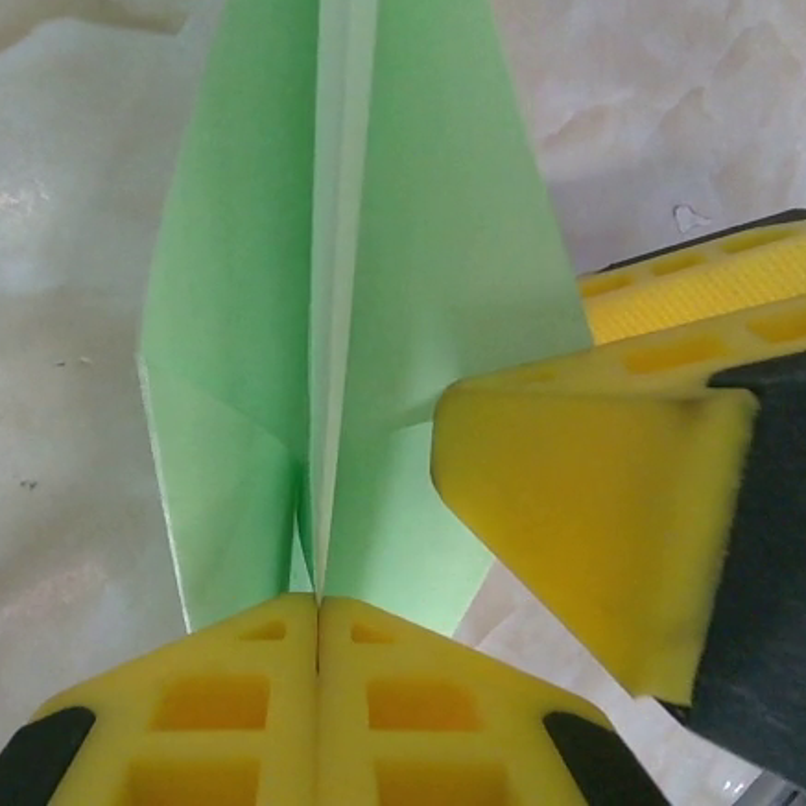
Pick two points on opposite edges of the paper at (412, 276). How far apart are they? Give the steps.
Actual span ≈ 5.8 cm
Edges: (152, 276), (572, 276)
Span in the image = 572 − 152 = 420 px
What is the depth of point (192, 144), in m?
0.099
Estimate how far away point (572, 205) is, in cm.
15.5
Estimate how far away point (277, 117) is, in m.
0.097
